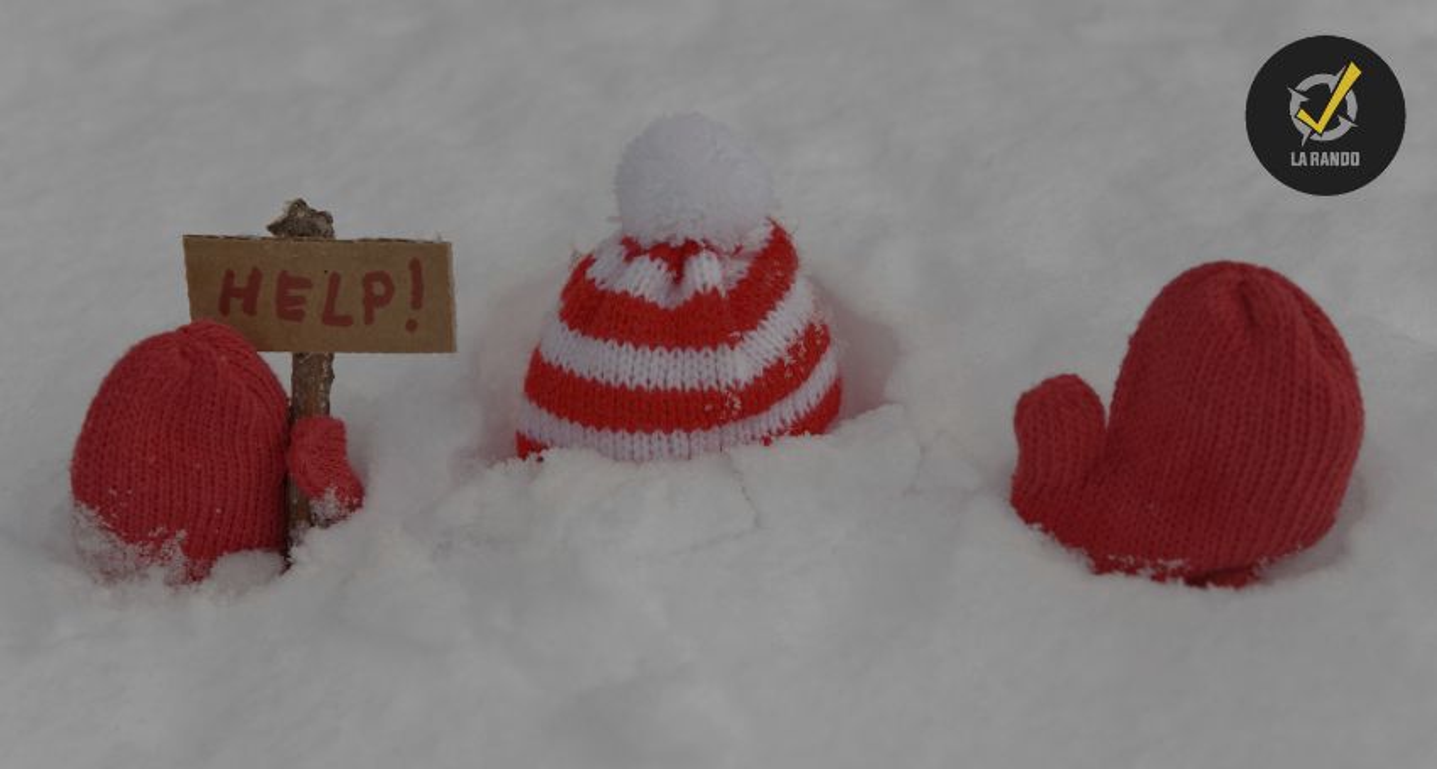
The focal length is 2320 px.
What would you say the width of the red and white striped hat at x=683, y=315 is (centimetres)? Use a full sentence.
Answer:
To fit around the red and white striped hat at x=683, y=315, the fingers should spread 11.8 centimetres.
Width across the sign post, please. Answer in centimetres. Use a full sentence.
Answer:
Width-wise, the sign post comes in at 9.3 centimetres.
Width of the wooden stick please. Answer in centimetres. Use a full sentence.
Answer:
The wooden stick measures 1.5 centimetres across.
